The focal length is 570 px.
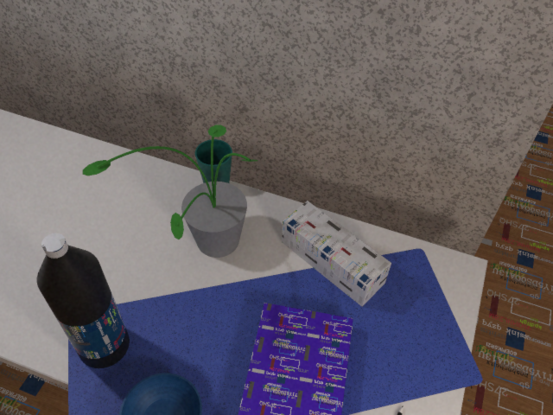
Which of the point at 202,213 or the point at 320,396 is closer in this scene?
the point at 320,396

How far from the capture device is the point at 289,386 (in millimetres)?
937

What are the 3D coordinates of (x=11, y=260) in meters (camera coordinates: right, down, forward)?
(-0.510, 0.102, 1.121)

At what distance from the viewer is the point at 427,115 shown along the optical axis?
1.16 m

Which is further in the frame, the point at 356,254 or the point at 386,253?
the point at 386,253

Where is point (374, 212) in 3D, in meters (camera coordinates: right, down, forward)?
(0.248, 0.012, 1.441)

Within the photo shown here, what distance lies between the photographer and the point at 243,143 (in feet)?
4.71

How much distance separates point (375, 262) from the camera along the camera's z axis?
41.10 inches

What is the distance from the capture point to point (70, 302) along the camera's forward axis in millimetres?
811

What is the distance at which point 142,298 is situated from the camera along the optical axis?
1073 millimetres

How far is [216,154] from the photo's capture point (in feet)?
3.99

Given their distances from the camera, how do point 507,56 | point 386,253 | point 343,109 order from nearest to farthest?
1. point 507,56
2. point 386,253
3. point 343,109

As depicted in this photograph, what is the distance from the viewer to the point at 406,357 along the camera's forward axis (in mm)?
1007

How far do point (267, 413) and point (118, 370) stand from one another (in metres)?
0.27

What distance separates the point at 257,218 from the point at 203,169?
0.15m

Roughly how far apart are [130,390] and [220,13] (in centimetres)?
73.6

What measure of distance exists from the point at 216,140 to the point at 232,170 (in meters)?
0.34
